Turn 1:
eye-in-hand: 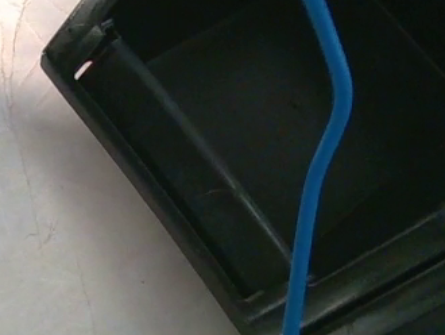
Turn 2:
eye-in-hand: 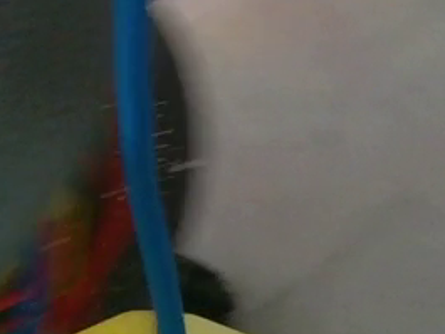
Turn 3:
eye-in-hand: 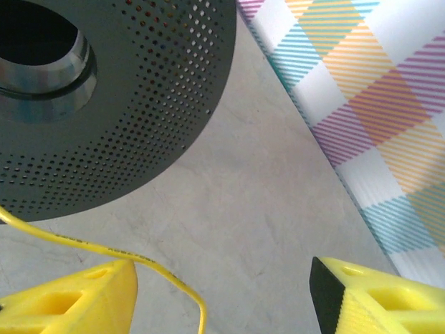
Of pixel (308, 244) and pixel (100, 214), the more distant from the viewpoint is pixel (308, 244).
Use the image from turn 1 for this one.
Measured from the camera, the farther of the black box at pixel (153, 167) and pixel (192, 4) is pixel (192, 4).
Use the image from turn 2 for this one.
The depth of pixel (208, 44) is 57.5 centimeters.
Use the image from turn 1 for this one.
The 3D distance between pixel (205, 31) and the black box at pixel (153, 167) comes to 9.0 centimeters.
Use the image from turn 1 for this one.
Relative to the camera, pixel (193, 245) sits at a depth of 16.3 centimeters.
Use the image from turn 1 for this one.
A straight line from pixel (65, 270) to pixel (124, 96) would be 6.4 centimeters long.
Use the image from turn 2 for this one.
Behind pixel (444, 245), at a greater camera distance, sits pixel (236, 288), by 8.4 centimeters.
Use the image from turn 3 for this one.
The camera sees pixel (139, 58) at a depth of 13.0 centimeters.
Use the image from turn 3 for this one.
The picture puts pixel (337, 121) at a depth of 50.0 centimeters.
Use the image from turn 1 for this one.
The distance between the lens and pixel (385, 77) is 25.9 centimeters.
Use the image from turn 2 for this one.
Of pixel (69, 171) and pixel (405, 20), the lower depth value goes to pixel (69, 171).
